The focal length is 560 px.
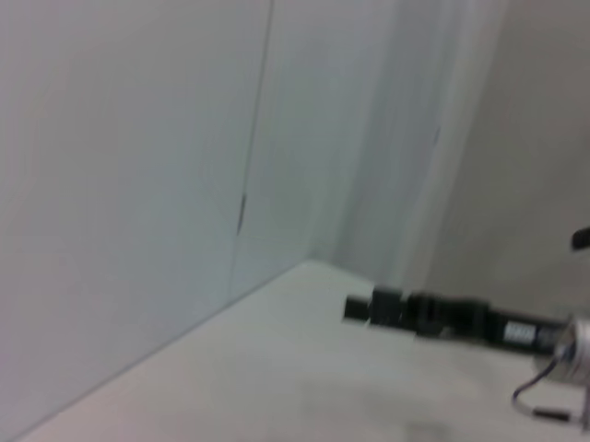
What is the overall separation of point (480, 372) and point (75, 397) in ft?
1.466

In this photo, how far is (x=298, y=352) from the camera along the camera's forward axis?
2.093 ft

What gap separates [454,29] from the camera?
1.087m

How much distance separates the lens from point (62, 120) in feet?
1.276

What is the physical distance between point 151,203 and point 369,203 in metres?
0.584

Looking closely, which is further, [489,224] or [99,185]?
[489,224]

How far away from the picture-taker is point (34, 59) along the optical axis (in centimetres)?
35.4

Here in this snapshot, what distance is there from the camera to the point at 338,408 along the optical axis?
0.565 m

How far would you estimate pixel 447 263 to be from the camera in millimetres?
1626

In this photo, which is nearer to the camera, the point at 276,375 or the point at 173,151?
the point at 173,151

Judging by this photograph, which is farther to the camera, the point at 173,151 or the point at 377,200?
the point at 377,200

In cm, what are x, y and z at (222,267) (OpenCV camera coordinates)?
(-7.7, 5.1, 64.9)

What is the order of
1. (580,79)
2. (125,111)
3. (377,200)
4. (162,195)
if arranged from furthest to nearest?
(580,79) > (377,200) > (162,195) > (125,111)

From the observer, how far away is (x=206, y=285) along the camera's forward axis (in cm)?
63.2

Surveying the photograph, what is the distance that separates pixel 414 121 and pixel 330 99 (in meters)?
0.392

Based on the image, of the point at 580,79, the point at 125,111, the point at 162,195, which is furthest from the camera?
the point at 580,79

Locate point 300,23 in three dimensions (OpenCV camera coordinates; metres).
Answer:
(0.012, -0.215, 0.606)

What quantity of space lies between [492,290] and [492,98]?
1.740 feet

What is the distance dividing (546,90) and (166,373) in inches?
50.55

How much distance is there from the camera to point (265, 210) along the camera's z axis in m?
0.692

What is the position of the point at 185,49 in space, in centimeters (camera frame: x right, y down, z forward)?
(-8.6, -14.5, 46.8)

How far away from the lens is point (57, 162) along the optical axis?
39.8 cm

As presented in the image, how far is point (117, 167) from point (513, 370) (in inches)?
20.41
